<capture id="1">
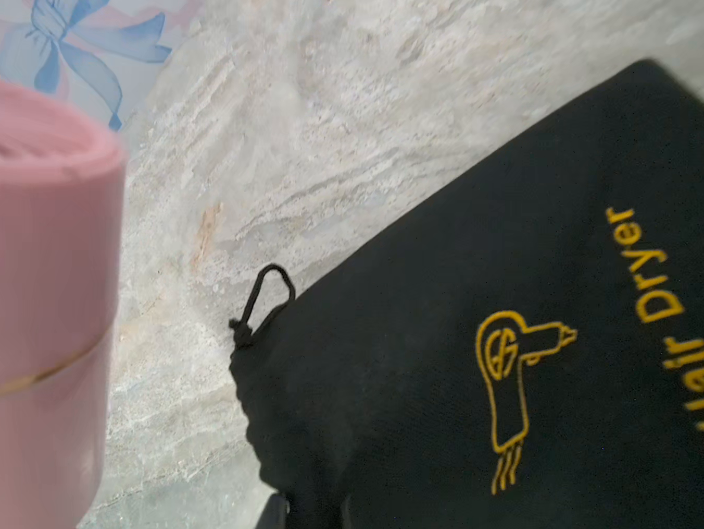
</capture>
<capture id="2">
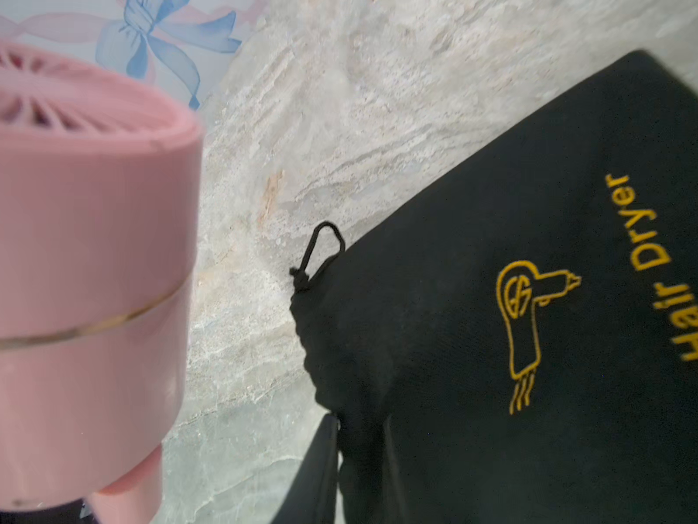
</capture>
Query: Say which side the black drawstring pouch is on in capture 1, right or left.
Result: right
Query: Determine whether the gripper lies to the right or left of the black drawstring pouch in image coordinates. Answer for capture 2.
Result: left
